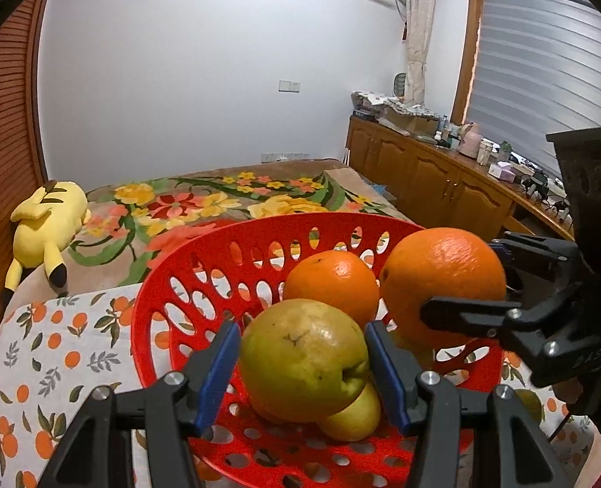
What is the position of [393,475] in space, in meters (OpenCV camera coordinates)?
(0.047, 0.115, 0.089)

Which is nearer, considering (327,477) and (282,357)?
(282,357)

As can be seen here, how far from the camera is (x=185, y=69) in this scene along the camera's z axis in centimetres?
142.3

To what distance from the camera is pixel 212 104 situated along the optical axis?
5.463ft

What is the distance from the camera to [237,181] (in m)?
1.212

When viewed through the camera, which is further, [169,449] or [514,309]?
[514,309]

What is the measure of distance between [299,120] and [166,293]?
2.137 meters

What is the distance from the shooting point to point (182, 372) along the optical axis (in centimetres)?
7.7

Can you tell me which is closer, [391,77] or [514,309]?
[514,309]

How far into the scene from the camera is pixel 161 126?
5.231ft

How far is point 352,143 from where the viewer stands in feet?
7.183

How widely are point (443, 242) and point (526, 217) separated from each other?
1.443 meters

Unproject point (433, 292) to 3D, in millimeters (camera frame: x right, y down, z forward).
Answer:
(74, 26, 133)

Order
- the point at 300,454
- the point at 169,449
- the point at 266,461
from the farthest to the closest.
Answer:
the point at 266,461
the point at 300,454
the point at 169,449

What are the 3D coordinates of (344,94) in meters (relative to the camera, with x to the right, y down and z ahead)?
(0.369, -1.284, 2.007)

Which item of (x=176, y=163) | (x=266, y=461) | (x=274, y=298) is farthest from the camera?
(x=176, y=163)

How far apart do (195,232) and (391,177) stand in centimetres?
148.4

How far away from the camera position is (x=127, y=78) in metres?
1.258

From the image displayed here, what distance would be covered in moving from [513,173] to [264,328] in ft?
5.447

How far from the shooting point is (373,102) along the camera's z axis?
1.787 metres

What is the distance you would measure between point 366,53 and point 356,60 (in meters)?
0.138

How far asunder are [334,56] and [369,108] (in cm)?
53.8

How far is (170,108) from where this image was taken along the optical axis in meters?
1.547
